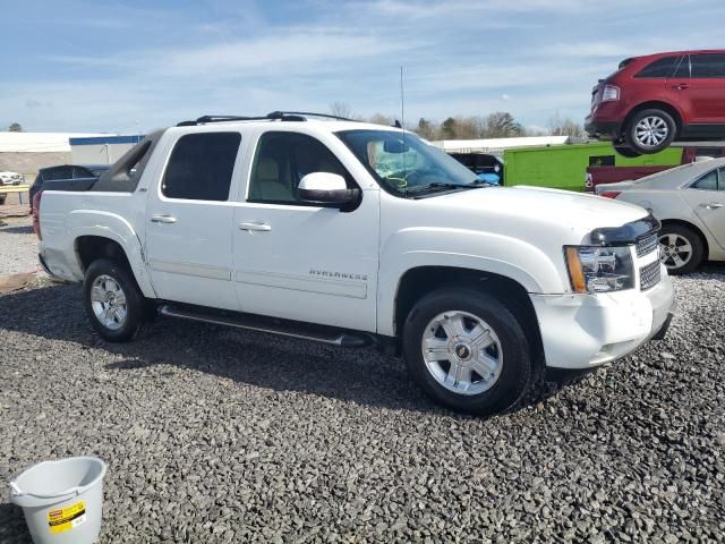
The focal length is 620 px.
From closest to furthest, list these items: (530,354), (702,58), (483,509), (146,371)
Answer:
(483,509), (530,354), (146,371), (702,58)

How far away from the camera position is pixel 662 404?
13.2ft

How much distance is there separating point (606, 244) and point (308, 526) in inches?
87.6

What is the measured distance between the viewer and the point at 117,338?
566cm

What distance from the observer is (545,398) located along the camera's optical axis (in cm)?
423

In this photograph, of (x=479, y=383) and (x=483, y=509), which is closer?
(x=483, y=509)

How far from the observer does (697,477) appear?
3182mm

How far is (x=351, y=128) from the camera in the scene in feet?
15.4

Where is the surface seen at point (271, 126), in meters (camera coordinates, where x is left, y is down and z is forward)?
(0.69, -1.10, 4.72)

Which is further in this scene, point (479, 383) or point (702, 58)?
point (702, 58)

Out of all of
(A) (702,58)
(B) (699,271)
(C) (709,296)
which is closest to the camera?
(C) (709,296)

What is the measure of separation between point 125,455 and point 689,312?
5191 millimetres

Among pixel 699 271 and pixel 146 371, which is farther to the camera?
pixel 699 271

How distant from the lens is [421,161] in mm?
4797

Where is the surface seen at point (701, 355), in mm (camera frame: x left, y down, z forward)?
(-2634, 646, 4852)

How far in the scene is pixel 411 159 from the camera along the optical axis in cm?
475

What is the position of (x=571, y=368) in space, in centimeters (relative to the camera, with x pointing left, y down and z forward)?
(-121, 56, 363)

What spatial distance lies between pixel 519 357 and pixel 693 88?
7918 millimetres

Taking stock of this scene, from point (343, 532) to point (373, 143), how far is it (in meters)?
2.80

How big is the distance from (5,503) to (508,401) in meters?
2.79

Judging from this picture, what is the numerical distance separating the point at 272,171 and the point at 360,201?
0.92 meters

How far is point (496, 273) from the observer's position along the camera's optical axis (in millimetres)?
3725

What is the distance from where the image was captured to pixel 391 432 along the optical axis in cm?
380
